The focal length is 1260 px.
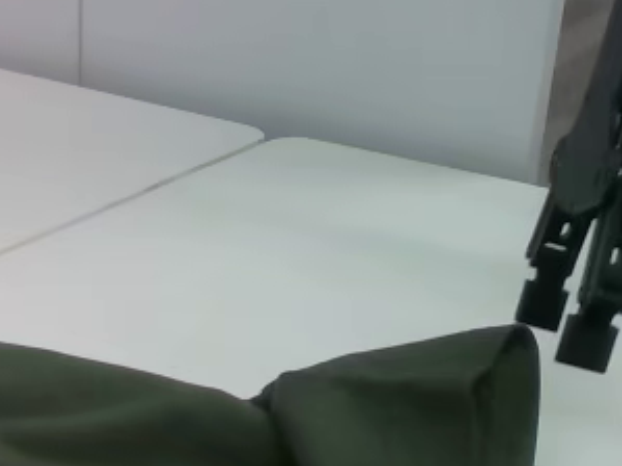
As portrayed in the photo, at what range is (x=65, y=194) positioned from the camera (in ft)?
2.646

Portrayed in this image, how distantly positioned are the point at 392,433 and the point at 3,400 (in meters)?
0.167

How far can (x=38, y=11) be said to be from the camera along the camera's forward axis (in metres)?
1.082

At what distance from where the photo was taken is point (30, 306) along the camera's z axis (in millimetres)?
638

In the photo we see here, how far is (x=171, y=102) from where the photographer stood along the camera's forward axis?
1.057 m

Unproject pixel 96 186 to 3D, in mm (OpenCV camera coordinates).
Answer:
(-136, -30, 825)

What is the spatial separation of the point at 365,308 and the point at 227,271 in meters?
0.085

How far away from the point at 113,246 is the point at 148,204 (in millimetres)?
81

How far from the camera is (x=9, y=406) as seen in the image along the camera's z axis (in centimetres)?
52.4

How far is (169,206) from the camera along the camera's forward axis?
80.1 cm

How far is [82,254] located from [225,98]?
1.154ft

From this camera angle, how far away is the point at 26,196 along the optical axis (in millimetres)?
796

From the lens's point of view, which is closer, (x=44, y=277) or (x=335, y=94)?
(x=44, y=277)

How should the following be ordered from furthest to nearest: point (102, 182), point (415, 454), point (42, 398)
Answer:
point (102, 182)
point (42, 398)
point (415, 454)

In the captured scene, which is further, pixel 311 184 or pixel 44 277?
pixel 311 184

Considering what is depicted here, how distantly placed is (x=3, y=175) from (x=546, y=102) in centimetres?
39.1

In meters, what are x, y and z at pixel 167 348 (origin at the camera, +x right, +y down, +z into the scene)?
(-0.068, 0.055, 0.606)

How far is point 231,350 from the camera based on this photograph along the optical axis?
608 millimetres

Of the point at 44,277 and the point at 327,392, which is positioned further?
the point at 44,277

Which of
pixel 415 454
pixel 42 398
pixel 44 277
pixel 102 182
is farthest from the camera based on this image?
pixel 102 182

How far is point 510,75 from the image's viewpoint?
3.073 ft

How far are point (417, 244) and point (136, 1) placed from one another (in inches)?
15.41

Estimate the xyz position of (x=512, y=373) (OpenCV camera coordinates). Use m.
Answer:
(0.077, 0.054, 0.478)
